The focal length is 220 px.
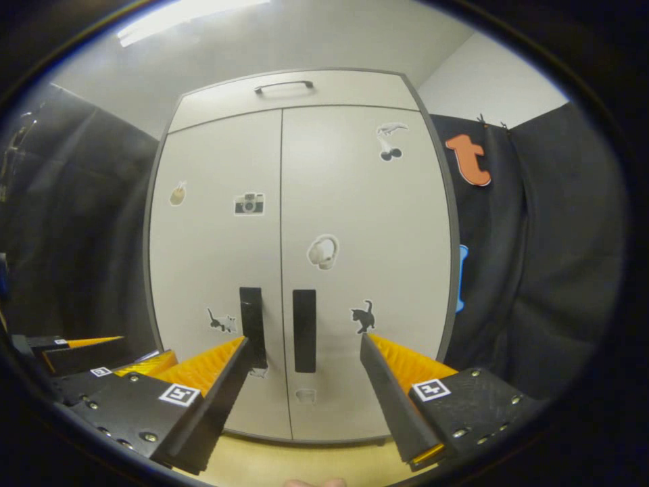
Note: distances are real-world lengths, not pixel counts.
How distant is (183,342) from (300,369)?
214 millimetres

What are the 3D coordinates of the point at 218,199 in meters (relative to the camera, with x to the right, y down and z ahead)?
(-0.160, -0.077, 0.295)

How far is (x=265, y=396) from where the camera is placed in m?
0.29

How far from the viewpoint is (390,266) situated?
0.943 ft

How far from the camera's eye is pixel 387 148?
30.0 centimetres

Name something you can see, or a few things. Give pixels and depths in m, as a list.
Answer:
- slim bar handle (308, 84): 0.311 m
- cabinet (301, 270): 0.289 m
- black cat (364, 316): 0.284 m

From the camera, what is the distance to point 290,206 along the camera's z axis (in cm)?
29.5

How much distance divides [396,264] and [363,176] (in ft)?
0.49

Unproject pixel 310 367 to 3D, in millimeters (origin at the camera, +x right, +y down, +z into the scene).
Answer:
(-15, 193, 253)

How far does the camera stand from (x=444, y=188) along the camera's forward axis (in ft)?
0.97

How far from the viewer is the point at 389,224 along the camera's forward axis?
291mm

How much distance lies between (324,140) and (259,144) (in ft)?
0.34

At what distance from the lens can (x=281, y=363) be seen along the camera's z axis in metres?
0.29

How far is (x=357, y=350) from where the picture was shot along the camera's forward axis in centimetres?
28.3

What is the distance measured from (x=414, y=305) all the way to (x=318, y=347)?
0.506ft
